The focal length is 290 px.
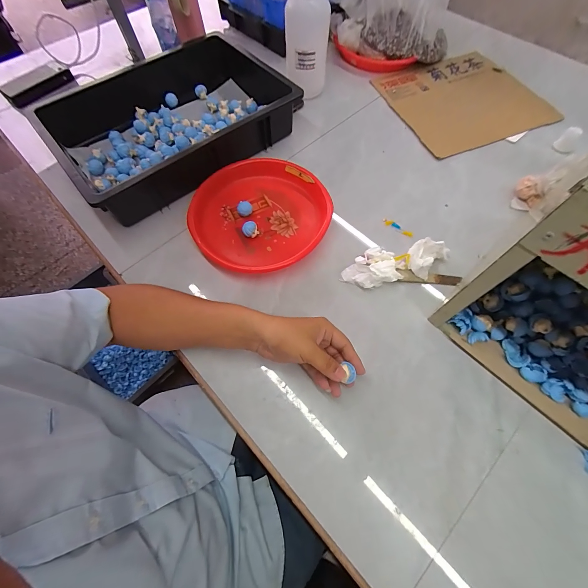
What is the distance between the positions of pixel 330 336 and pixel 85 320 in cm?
31.2

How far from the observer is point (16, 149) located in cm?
61.4

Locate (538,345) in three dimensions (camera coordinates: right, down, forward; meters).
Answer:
(0.344, 0.072, 0.408)

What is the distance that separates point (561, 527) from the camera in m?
0.35

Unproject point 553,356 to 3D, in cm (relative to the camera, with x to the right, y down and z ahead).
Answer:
(35.9, 8.6, 40.1)

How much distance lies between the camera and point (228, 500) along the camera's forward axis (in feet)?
1.52

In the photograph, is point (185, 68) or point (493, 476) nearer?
point (493, 476)

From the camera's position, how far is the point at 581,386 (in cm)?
38.0

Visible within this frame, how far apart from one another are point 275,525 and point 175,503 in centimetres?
21.8

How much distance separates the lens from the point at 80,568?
0.21 m

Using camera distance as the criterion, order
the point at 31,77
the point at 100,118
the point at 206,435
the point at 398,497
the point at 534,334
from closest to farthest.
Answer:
1. the point at 398,497
2. the point at 534,334
3. the point at 206,435
4. the point at 100,118
5. the point at 31,77

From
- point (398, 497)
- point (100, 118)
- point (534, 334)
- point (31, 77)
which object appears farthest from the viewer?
point (31, 77)

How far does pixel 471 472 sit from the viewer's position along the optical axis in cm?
37.2

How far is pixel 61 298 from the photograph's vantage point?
35.5cm

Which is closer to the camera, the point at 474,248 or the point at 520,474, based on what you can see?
the point at 520,474

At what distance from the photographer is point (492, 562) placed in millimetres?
336

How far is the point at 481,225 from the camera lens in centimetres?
54.4

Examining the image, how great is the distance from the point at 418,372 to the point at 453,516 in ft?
0.57

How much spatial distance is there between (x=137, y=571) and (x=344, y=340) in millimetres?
312

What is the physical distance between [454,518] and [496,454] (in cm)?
9.9

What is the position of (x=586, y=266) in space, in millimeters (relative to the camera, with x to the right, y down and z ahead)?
(246, -23, 243)

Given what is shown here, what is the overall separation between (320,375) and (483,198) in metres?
0.47

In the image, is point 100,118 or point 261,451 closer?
point 261,451
